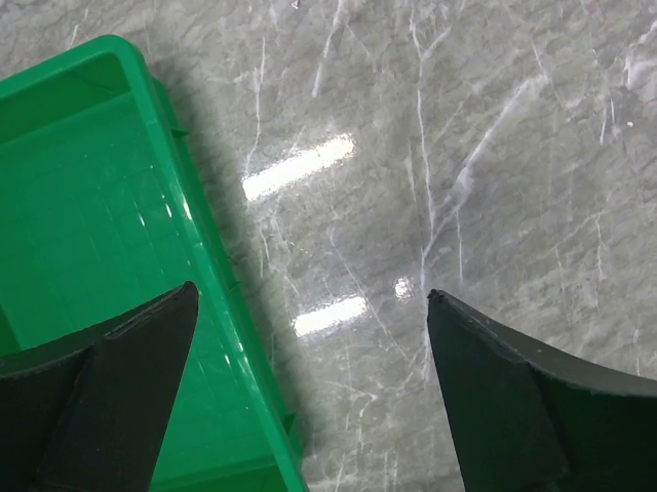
> Please report the distance between the lens and the spot at [645, 243].
0.298 m
> From the camera, how far is the spot at [51, 274]?
0.353 m
> Tell me how far it is between the spot at [224, 264] and the spot at [158, 376].
0.194 m
> From where this photo was taken, how far away is the spot at [158, 376]?
0.117 m
> Please report the distance between the lens and the spot at [26, 253].
0.353 m
